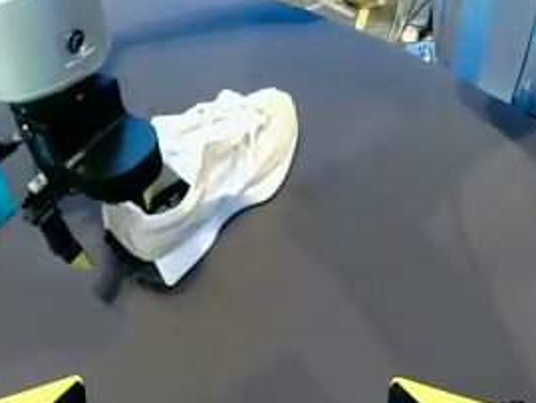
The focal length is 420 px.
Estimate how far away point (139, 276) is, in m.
0.464
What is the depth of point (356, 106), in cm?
56.7
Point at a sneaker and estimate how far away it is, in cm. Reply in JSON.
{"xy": [233, 145], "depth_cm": 42.2}
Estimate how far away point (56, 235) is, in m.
0.344
